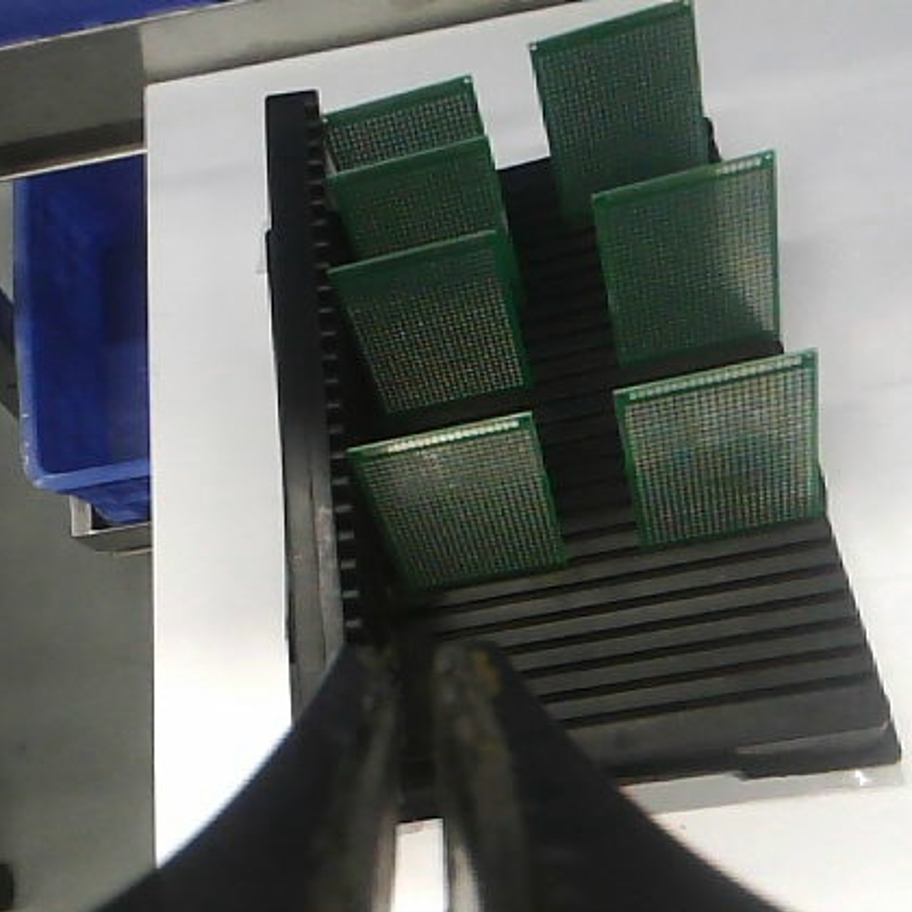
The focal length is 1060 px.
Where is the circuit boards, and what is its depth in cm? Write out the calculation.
Position in the image: (457, 500)
Edges: (380, 522), (550, 488)
Span in pixels = sqrt((550 - 380)^2 + (522 - 488)^2) = 173 px
Actual span ≈ 5.8 cm
Distance from the camera = focal length * actual span / span in pixels = 1060 * 5.8 / 173 = 35.5 cm
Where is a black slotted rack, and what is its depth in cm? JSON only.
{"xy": [669, 630], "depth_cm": 35.9}
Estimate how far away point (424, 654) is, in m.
0.375
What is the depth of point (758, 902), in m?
0.069
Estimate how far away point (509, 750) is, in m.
0.094
